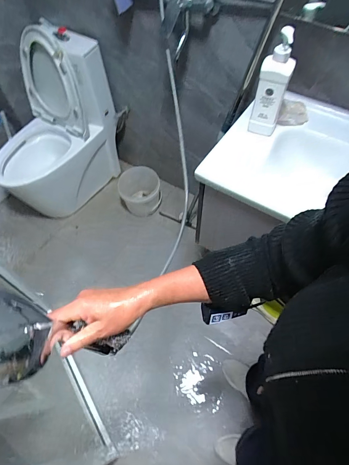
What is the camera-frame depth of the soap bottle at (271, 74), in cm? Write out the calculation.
Edges: (291, 26), (255, 134)
True span across the line of sight ≈ 32.4 cm
Apparent span = sqrt((291 - 255)^2 + (134 - 26)^2) = 114 px
Focal length ≈ 300 px
Distance = focal length * true span / apparent span = 300 * 32.4 / 114 = 85.3 cm
